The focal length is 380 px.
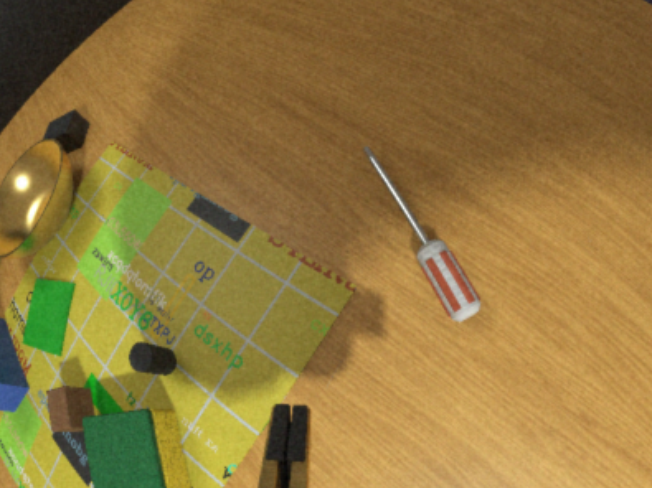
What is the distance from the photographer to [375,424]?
0.194 meters

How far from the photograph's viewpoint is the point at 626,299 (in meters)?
0.184

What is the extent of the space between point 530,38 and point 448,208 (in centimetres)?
20.6

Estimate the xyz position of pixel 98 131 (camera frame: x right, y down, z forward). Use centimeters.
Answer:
(-25.2, -12.6, 35.3)

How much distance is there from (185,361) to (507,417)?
202 millimetres

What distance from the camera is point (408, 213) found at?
22.4cm

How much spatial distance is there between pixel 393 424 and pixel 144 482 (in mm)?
151

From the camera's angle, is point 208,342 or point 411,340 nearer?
point 411,340

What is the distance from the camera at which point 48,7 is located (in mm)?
389

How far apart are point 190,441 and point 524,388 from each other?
20.6 centimetres

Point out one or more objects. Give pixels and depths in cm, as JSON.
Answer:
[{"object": "tile", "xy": [48, 315], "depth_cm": 26.9}, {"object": "block", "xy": [68, 408], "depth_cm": 20.5}, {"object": "sponge", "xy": [142, 482], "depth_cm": 17.2}, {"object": "bowl", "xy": [30, 200], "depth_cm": 32.3}, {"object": "cap", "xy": [152, 358], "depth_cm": 20.6}, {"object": "screwdriver", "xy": [434, 259], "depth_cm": 20.4}]

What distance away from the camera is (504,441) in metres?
0.174

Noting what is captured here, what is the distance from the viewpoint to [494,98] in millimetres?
259

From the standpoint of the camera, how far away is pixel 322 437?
0.197 m

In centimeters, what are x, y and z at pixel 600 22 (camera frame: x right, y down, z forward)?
(28.5, -23.7, 27.4)

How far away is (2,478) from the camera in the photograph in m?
0.223
